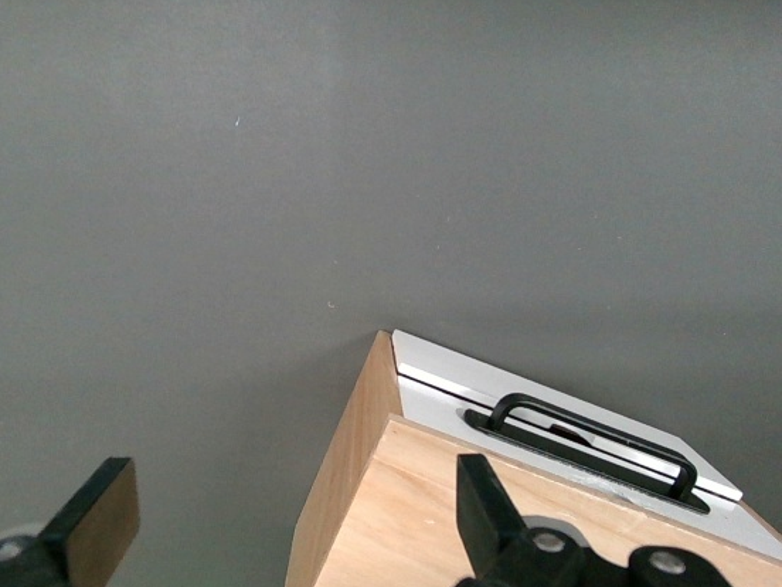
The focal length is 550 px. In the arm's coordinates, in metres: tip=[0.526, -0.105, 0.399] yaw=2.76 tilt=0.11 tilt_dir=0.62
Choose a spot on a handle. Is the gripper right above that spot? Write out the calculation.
Handle: pixel (683, 484)
Where the gripper would land: (346, 274)
Error right in the picture ≈ 0.265 m
Error up in the picture ≈ -0.142 m
Picture right, in the arm's axes = (cos(yaw), sin(yaw)) = (cos(2.76), sin(2.76)) = (-0.928, 0.372)
Picture up, in the arm's axes = (-sin(yaw), cos(yaw)) = (-0.372, -0.928)
Move = error right × picture right + error up × picture up = 0.265 × (-0.928, 0.372) + (-0.142) × (-0.372, -0.928) = (-0.193, 0.230) m
New position = tip + move = (0.526, -0.105) + (-0.193, 0.230) = (0.333, 0.125) m
Length of the move = √((-0.193)² + 0.230²) = 0.300 m
Lined up (within 0.02 m)? 0.300 ≥ 0.02, so no
